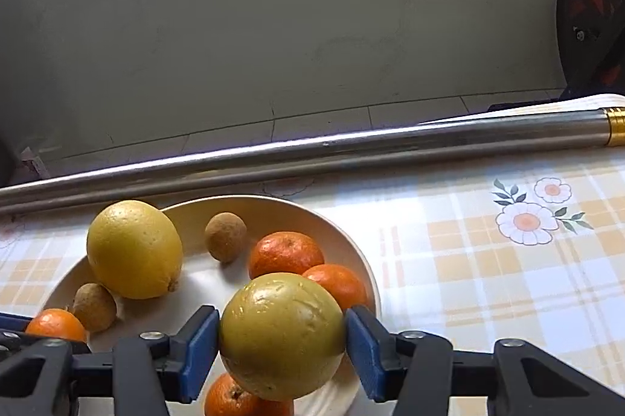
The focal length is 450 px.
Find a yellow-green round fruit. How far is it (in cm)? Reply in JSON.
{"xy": [281, 337], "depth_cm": 11.7}
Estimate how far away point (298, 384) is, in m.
0.119
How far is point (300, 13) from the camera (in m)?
1.191
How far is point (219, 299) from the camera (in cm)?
25.0
